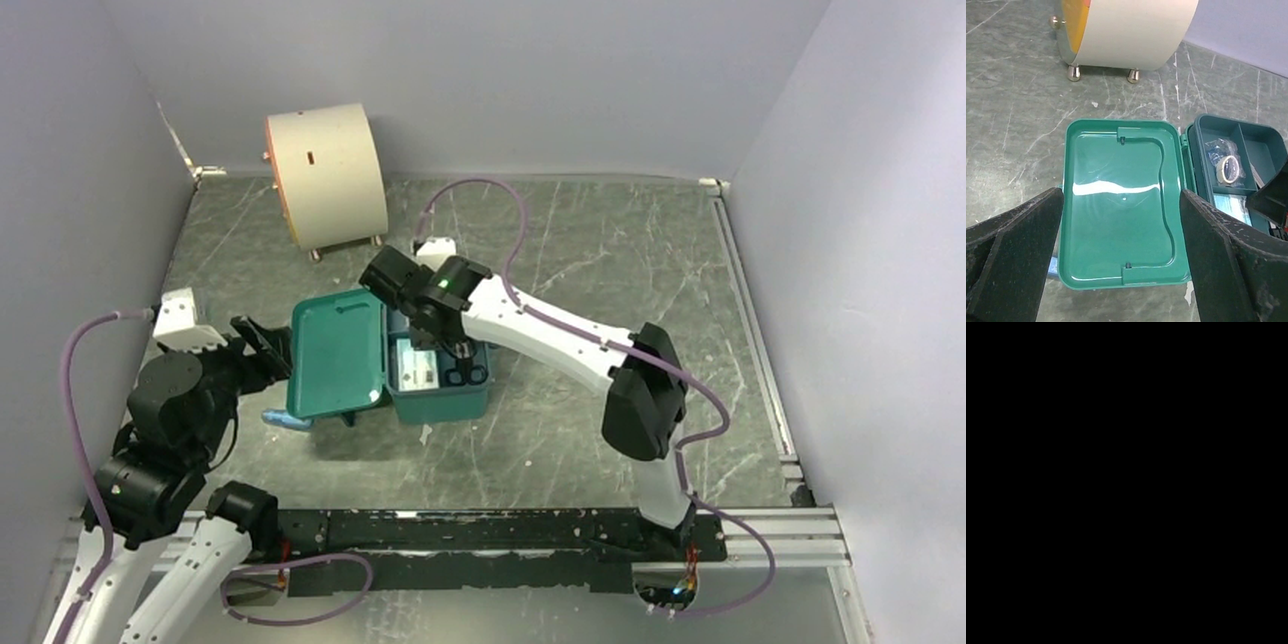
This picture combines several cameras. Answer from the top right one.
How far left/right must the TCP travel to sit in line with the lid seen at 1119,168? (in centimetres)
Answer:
left 1.9
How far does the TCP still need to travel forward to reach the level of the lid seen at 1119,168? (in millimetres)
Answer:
145
